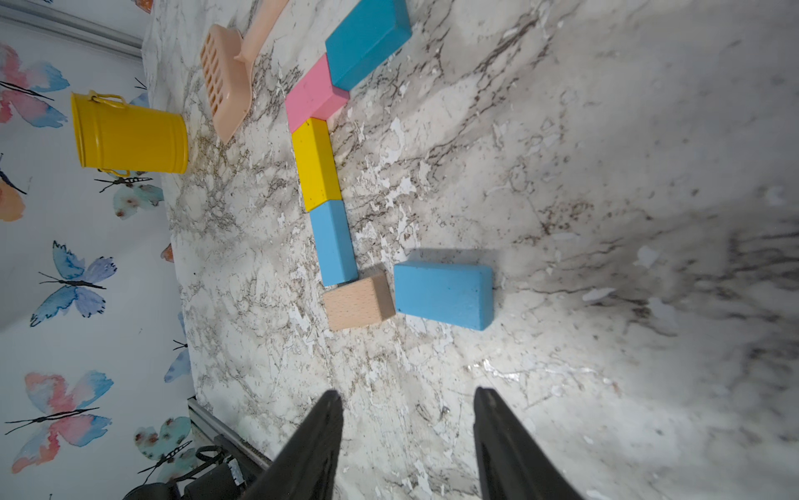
would 20 centimetres of forward travel leave the gripper short of the light blue block
(yes/no)
Answer:
no
how far sideways is the light blue block from the tool tip
In centimetres, please.
Answer:
left 5.3 centimetres
